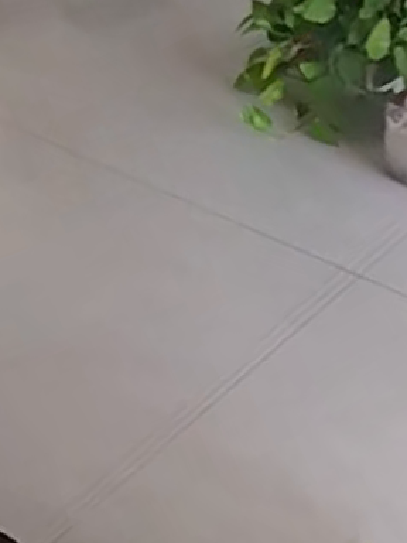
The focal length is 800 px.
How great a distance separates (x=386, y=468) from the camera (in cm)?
105.1

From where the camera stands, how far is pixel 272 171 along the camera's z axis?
63.11 inches

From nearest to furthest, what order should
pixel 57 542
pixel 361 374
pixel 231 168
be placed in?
pixel 57 542 < pixel 361 374 < pixel 231 168

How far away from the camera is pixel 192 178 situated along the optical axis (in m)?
1.660

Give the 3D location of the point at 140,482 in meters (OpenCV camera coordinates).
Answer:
(-0.079, 0.265, 1.022)

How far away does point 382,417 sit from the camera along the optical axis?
3.603 feet

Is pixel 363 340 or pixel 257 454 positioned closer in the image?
pixel 257 454

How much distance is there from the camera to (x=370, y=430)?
42.82 inches

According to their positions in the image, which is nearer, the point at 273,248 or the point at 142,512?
the point at 142,512

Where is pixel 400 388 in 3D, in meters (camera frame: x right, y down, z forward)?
(0.276, 0.163, 1.131)

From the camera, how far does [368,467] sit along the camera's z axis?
3.452ft

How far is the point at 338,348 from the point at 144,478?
0.350 m

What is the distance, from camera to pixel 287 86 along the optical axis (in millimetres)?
1756

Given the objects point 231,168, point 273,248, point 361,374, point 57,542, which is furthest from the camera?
point 231,168

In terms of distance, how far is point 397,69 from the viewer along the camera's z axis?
1607 millimetres

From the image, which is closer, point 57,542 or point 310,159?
point 57,542

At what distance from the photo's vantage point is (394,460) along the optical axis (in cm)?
105.7

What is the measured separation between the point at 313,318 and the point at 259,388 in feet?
0.531

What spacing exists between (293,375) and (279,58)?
854mm

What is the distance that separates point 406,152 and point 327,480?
0.677 metres

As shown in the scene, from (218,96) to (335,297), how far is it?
85.8 centimetres

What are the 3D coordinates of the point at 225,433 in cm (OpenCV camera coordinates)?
(2.9, 21.5, 107.9)

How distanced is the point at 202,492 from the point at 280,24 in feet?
3.776
